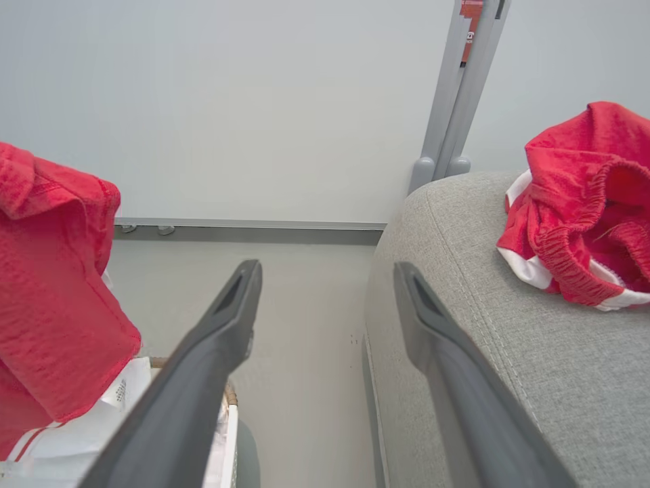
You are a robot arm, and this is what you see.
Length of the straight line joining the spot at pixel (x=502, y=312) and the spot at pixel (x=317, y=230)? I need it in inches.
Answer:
25 in
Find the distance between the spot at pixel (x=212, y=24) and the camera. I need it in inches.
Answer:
21 in
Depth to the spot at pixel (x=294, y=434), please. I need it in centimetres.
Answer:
47 cm
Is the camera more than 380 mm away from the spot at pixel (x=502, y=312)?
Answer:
No
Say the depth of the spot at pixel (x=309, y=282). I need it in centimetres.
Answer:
72 cm
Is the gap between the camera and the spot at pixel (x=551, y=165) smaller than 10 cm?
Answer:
No
